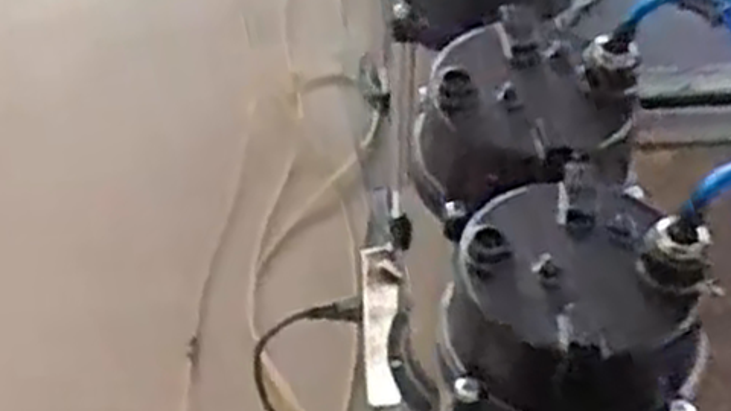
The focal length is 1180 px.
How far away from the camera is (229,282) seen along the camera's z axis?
1839 millimetres

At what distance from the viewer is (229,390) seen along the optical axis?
1.918 m

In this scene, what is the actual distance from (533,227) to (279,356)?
108.5 cm

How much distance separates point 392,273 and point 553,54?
0.461m

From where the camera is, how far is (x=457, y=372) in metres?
0.572

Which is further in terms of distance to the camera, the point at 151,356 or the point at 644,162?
the point at 151,356

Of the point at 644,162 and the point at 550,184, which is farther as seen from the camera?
the point at 644,162

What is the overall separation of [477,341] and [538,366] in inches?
1.48

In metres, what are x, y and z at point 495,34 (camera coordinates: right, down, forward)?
(0.074, -0.099, 0.689)

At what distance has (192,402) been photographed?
1946mm

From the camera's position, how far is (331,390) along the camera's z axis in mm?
1621

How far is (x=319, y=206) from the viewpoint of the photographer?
2008 millimetres

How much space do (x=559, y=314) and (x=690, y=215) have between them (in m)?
0.074

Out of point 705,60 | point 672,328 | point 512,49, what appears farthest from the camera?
point 705,60

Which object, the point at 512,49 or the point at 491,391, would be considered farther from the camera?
the point at 512,49

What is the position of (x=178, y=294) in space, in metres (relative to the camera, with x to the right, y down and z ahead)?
(-0.296, 0.142, 1.865)

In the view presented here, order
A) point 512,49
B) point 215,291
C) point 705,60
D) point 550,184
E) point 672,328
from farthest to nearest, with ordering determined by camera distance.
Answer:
point 215,291 > point 705,60 > point 512,49 > point 550,184 > point 672,328

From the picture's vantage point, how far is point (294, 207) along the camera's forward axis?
2.062 meters

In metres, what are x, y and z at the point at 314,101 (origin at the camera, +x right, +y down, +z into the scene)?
(-0.103, -0.210, 2.380)

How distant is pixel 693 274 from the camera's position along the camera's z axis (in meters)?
0.548

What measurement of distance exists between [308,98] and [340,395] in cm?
89.5

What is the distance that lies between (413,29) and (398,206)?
15.8 cm

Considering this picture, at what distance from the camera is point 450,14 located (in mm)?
790
